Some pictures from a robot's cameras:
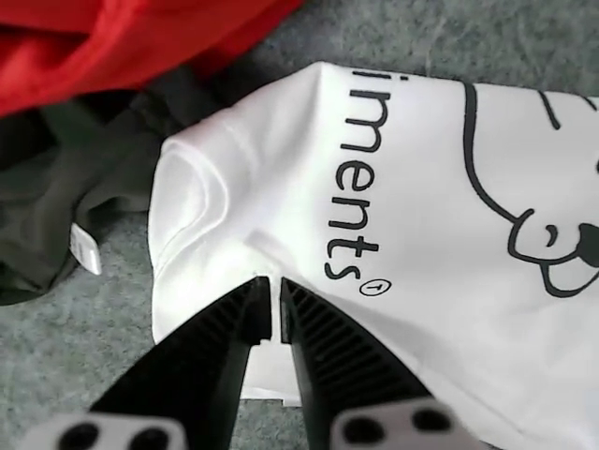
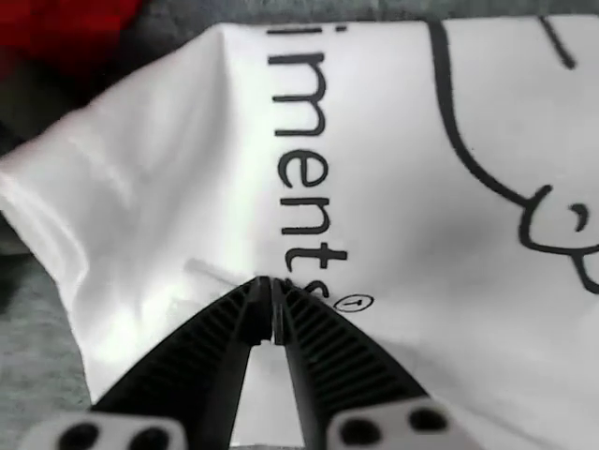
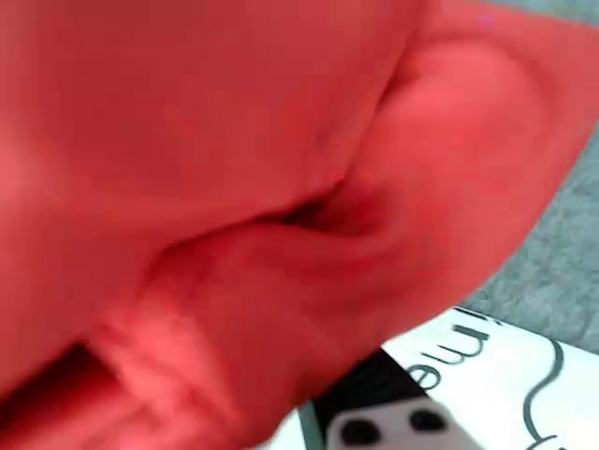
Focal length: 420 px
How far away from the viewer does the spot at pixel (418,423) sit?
2.1 inches
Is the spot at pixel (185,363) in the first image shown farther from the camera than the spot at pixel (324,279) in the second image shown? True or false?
false
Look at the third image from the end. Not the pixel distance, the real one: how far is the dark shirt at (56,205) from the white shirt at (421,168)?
4.8 inches
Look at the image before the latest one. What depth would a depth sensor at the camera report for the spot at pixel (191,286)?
6.1 inches
